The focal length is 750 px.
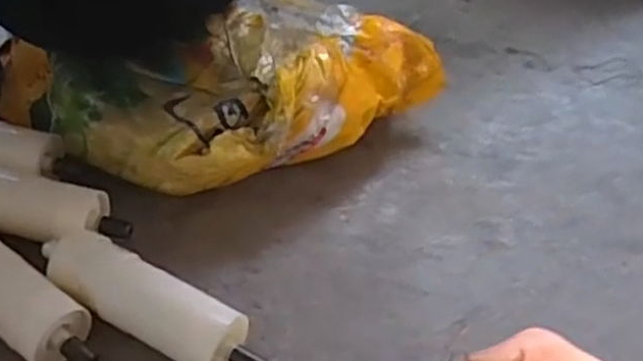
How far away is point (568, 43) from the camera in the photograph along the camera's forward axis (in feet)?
3.379

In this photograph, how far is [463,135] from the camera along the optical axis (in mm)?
884

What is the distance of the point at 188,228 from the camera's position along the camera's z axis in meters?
0.726

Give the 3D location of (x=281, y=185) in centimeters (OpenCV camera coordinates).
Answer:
(-4.2, 0.5, 78.8)

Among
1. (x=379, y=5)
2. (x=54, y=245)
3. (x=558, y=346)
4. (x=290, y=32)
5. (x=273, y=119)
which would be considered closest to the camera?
(x=558, y=346)

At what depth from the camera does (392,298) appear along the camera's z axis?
0.705 metres

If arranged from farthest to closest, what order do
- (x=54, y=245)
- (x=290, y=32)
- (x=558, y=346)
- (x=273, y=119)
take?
(x=290, y=32) > (x=273, y=119) > (x=54, y=245) > (x=558, y=346)

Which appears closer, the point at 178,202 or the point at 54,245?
the point at 54,245

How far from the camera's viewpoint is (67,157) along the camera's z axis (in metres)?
0.772

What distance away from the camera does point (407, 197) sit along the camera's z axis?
798mm

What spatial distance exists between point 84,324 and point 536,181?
19.99 inches

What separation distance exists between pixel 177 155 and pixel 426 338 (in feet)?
0.946

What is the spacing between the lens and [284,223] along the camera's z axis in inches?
29.34

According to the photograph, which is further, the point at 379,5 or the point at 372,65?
the point at 379,5

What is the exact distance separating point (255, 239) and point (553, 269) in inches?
11.32

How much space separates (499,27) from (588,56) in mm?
123

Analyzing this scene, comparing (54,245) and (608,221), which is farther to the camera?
(608,221)

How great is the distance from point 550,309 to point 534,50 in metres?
0.443

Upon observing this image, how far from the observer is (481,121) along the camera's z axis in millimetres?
907

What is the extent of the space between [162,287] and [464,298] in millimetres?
285

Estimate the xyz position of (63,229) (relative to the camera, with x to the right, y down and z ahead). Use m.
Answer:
(-0.238, 0.046, 0.680)

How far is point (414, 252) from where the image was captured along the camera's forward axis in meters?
0.746

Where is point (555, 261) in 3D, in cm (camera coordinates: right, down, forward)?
(22.5, 7.8, 72.8)
